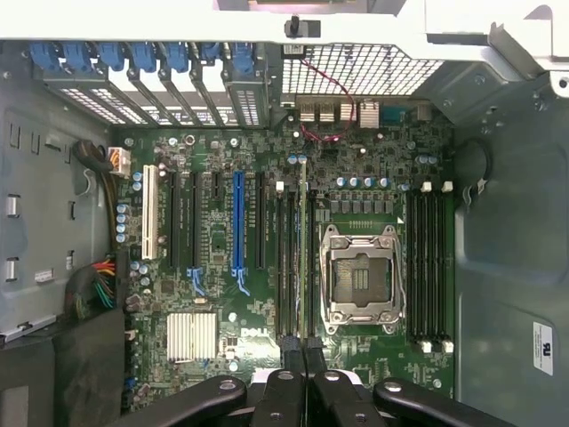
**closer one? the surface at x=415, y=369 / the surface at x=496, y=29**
That would be the surface at x=496, y=29.

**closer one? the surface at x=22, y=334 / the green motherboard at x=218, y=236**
That would be the surface at x=22, y=334.

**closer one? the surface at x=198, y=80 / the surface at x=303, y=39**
That would be the surface at x=303, y=39.

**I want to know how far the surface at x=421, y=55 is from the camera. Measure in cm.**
Depth: 20.3 cm.

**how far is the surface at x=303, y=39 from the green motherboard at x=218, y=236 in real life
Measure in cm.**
Around 19.7 cm.

